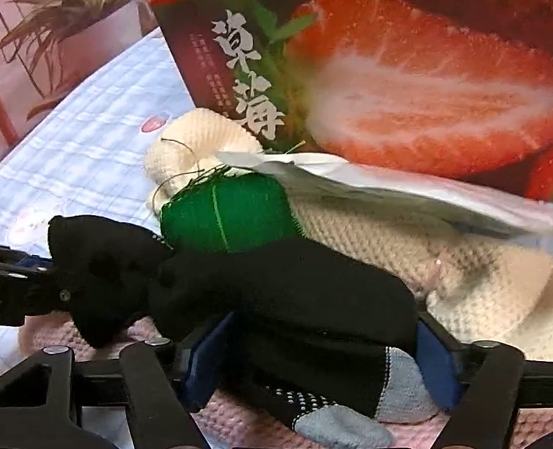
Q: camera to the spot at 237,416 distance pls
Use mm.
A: Estimated at 175mm.
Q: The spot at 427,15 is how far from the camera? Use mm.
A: Somewhere near 179mm.
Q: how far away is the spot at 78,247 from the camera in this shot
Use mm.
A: Looks like 194mm.
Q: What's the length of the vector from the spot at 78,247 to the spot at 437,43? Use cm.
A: About 18.2cm.
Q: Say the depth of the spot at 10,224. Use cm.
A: It's 38.2cm away.
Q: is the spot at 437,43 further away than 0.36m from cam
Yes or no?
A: No.
